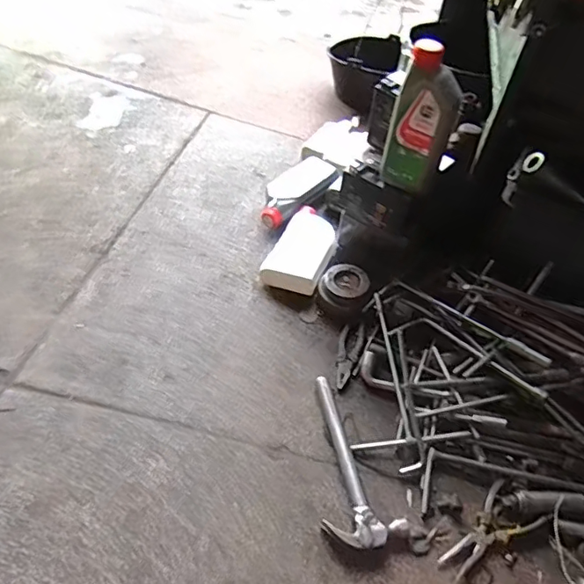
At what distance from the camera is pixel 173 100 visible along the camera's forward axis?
5.160ft

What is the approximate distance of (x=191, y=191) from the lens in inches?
50.47

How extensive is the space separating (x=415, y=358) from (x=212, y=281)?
43.4 centimetres

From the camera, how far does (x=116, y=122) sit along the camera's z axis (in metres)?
1.48

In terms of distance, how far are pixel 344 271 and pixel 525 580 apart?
1.931 feet

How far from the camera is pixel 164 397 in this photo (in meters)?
0.90

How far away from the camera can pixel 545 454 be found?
33.85 inches

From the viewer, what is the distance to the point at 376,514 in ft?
2.53

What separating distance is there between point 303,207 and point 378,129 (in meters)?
0.26

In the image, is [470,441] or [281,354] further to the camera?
[281,354]

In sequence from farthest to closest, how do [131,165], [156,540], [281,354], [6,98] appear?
1. [6,98]
2. [131,165]
3. [281,354]
4. [156,540]

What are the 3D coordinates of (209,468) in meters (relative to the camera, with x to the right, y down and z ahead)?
(-0.129, 0.277, 0.827)

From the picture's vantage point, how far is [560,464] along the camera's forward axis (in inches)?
33.40

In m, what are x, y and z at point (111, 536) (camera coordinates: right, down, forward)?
(-0.259, 0.350, 0.755)

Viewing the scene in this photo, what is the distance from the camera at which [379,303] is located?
1.01 m

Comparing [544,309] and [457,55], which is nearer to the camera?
[544,309]

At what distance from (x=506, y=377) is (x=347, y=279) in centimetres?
34.0

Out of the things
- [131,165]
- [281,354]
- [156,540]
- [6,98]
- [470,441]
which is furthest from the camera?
[6,98]

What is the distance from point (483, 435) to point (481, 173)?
18.78 inches

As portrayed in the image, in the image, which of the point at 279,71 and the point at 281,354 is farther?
the point at 279,71

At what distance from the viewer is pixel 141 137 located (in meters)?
1.43

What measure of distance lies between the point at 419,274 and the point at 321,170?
38.6cm

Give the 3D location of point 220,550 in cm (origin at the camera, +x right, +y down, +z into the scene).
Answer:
(-10.2, 36.9, 75.1)
